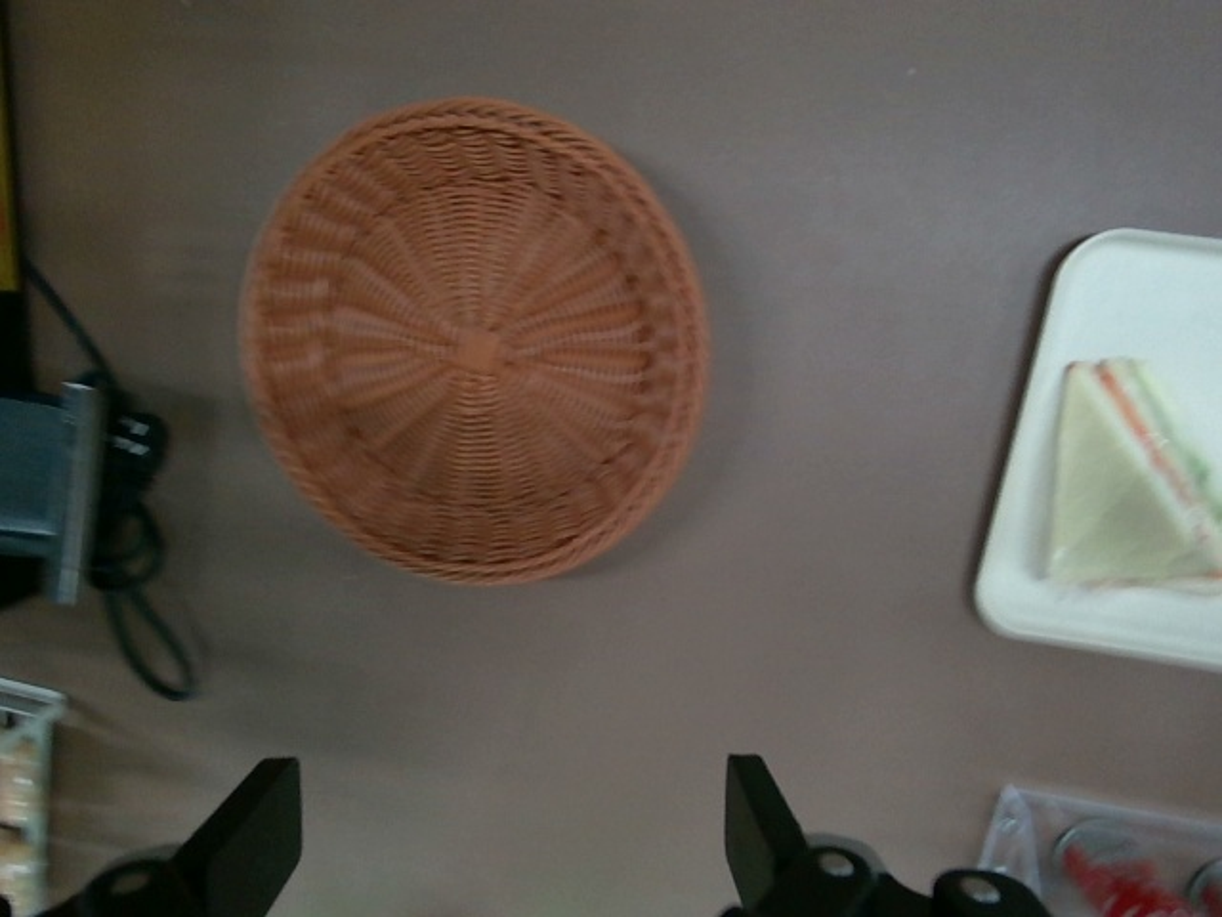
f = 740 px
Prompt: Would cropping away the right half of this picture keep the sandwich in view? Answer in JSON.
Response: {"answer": "no"}

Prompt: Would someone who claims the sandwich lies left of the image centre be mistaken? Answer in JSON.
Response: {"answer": "yes"}

